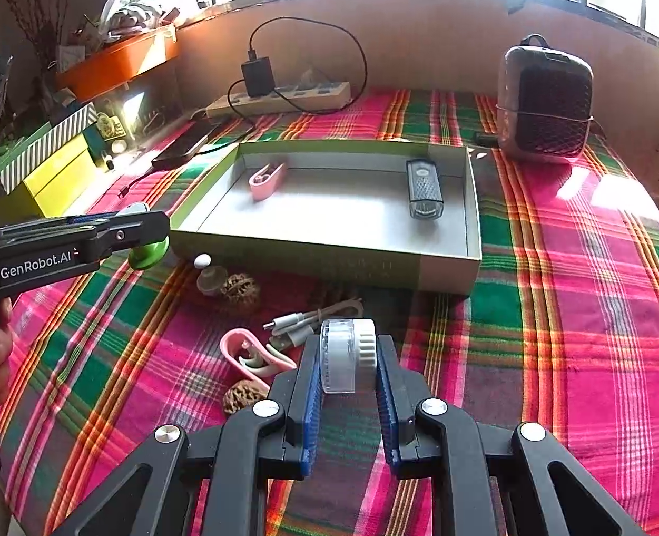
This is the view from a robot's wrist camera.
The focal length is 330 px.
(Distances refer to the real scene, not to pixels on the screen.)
The straight-line distance between pixel (493, 68) and pixel (525, 93) is 25.9 cm.
The depth of pixel (493, 68) is 42.9 cm.
The depth of pixel (544, 464) is 5.1 cm.
